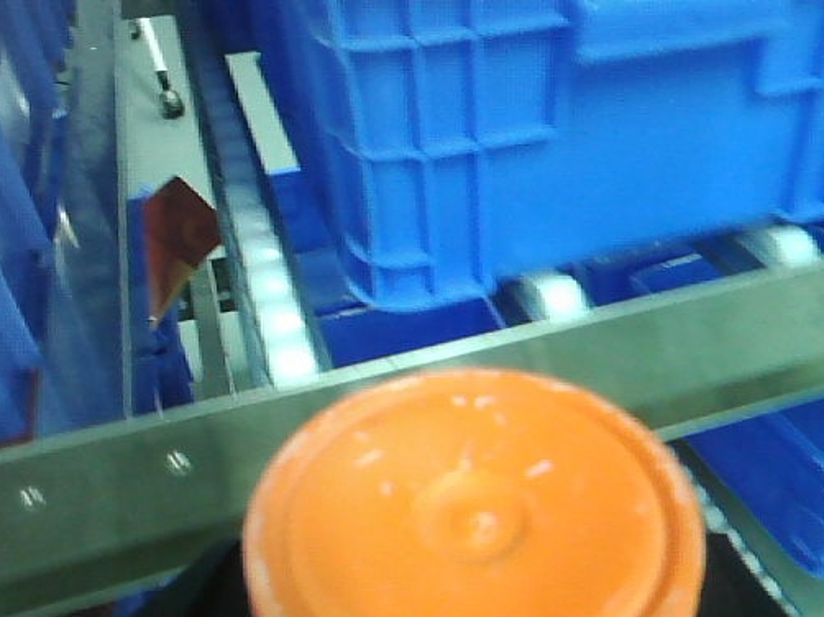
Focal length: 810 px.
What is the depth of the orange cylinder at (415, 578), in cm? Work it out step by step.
Actual size ≈ 4.6 cm
Edges: (245, 578), (703, 578)
Apparent size = 703 − 245 = 458 px
Distance = focal length × actual size ÷ apparent size = 810 × 4.6 ÷ 458 = 8.1 cm
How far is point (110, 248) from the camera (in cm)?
47.7
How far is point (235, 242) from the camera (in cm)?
49.6
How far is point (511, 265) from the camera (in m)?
0.46
